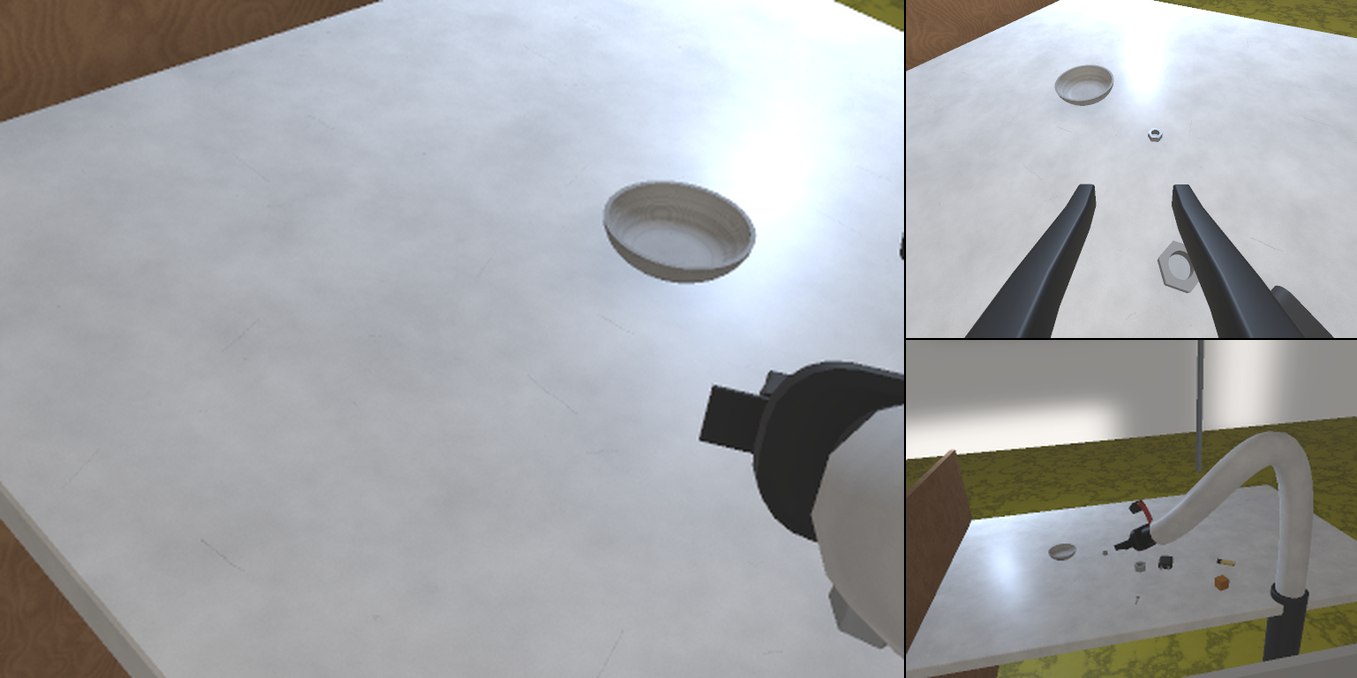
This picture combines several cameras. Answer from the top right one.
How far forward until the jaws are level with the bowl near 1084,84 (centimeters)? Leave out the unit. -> 24.3
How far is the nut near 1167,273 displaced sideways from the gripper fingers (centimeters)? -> right 2.8
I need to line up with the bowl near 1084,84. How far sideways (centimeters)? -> left 8.0
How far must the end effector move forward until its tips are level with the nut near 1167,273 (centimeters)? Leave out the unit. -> 0.9
